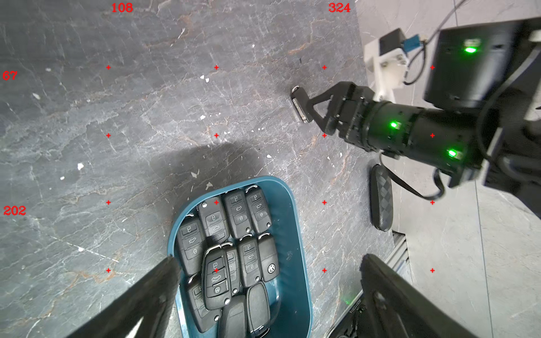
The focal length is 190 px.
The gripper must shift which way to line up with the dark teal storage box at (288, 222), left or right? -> right
